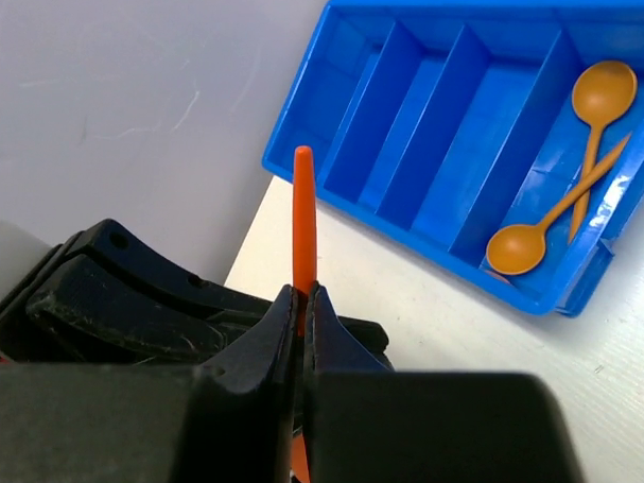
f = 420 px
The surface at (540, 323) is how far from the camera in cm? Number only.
31.9
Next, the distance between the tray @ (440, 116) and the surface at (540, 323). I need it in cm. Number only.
19.7
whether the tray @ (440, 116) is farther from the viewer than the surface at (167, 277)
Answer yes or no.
Yes
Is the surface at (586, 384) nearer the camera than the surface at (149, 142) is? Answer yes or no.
Yes
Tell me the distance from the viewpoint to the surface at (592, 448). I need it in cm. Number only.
2.9
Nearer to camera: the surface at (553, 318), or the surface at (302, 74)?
surface at (553, 318)
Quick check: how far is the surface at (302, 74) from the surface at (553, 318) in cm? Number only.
34.7
